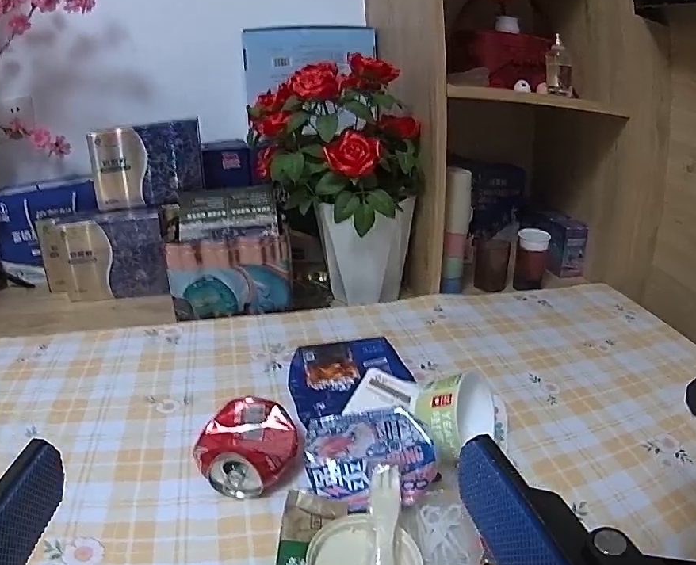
Query: Do you think the pale plastic fork at (x=383, y=513) or the yellow plaid tablecloth at (x=116, y=376) is closer to the camera?
Result: The pale plastic fork, it seems.
Query: Work out how far pixel (x=288, y=541) is from the camera's viewpoint.
Result: 345 mm from the camera.
Query: Which is at less depth: pixel (x=212, y=207) or pixel (x=204, y=370)?
Result: Pixel (x=204, y=370), by the look of it.
Query: Camera-to-pixel (x=491, y=84) range?
Result: Around 917 mm.
Query: In this photo, does pixel (x=125, y=38) lie less than 430 mm from the point the shot was taken from?
Result: No.
